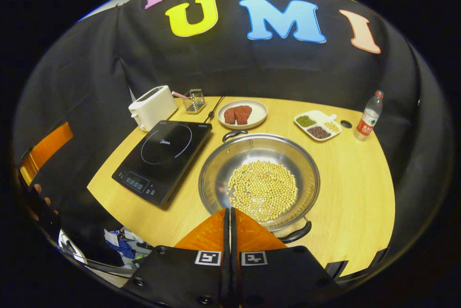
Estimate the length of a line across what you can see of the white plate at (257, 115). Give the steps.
Physical size ~ 20.5 cm
Edges: (217, 114), (266, 114)
Size in the image = 266 - 217 = 49 px
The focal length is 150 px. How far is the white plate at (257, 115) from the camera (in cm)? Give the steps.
Depth = focal length * physical size / size in the image = 150 * 20.5 / 49 = 62.8 cm
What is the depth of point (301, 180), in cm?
33.6
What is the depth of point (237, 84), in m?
0.692
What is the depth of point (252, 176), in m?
0.386
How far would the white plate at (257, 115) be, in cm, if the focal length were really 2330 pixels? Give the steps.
Depth = focal length * physical size / size in the image = 2330 * 20.5 / 49 = 974.8 cm
